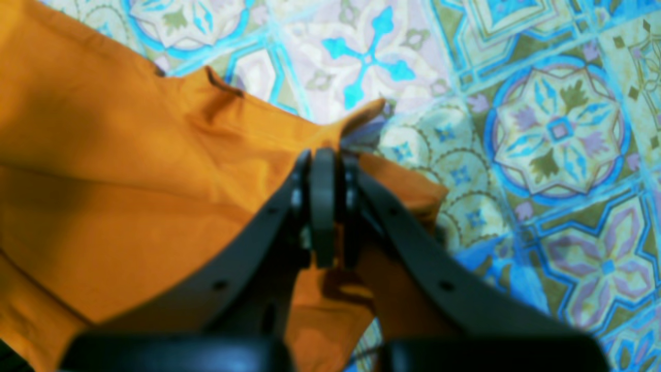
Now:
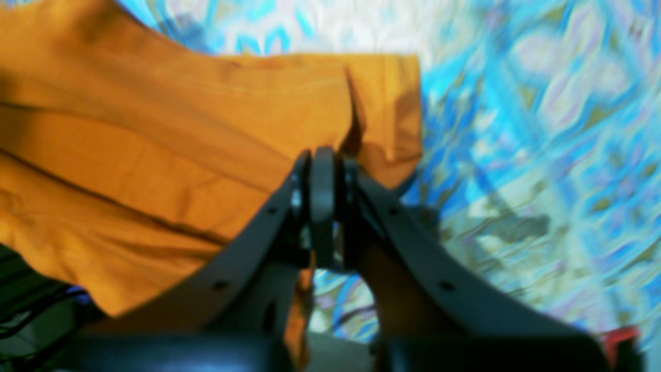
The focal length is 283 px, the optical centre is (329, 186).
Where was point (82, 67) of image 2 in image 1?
[109, 222]
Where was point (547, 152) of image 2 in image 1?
hidden
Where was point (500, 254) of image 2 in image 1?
out of view
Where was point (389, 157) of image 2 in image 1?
hidden
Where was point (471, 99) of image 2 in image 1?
hidden
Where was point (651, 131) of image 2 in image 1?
out of view
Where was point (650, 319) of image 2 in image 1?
out of view
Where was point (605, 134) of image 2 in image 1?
[626, 345]
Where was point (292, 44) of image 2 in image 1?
hidden
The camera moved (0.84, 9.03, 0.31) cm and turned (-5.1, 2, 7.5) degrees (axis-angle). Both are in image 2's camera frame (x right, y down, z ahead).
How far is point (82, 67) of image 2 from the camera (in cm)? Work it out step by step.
Same point in image 1: (109, 222)
Lens distortion: small
Corrected for the turn = (109, 222) rotated by (5.1, -2, -7.5) degrees = (101, 227)
Shift in y = 227 - 67 = 160 px
Pixels from centre = 227 - 186 = 41 px
Depth = (focal length × move down - pixels from centre × move ahead) / shift = (283 × 9.03 - 41 × 0.31) / 160 = (2555.49 - 12.71) / 160 = 2542.78 / 160 = 15.9 cm
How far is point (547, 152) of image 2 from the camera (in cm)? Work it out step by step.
Same point in image 1: hidden, so can't triangulate
Estimated depth ≈ 18.1 cm
